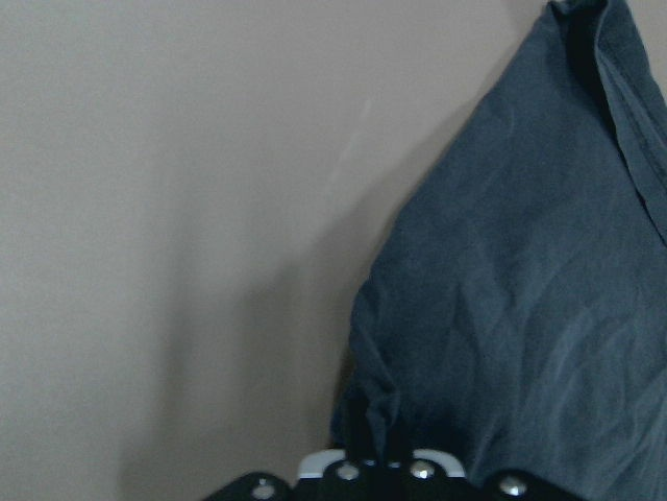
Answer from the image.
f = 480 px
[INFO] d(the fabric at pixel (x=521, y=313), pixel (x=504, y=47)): 142 millimeters
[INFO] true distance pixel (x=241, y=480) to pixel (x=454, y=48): 211 millimeters
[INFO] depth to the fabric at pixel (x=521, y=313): 216 millimeters
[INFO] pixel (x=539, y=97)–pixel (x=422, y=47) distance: 78 millimeters
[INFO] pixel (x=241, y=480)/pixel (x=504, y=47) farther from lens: pixel (x=504, y=47)
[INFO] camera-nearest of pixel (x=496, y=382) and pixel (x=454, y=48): pixel (x=496, y=382)
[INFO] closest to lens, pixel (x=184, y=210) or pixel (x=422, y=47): pixel (x=184, y=210)
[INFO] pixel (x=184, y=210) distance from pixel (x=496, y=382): 141 millimeters
